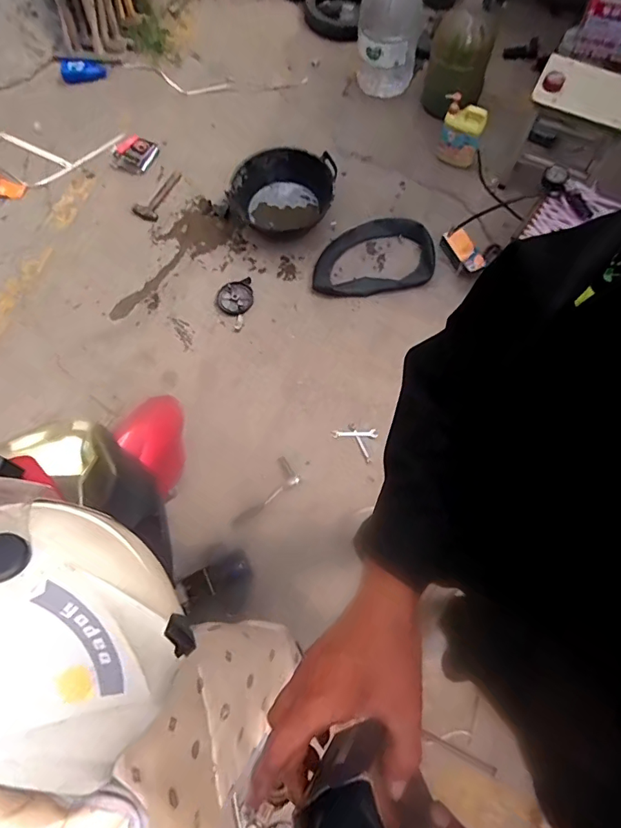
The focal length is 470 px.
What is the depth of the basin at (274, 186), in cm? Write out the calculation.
Edges: (226, 193), (334, 193)
Actual span ≈ 39.2 cm
Apparent span = 334 - 226 = 108 px
Depth = focal length * actual span / apparent span = 470 * 39.2 / 108 = 170.6 cm
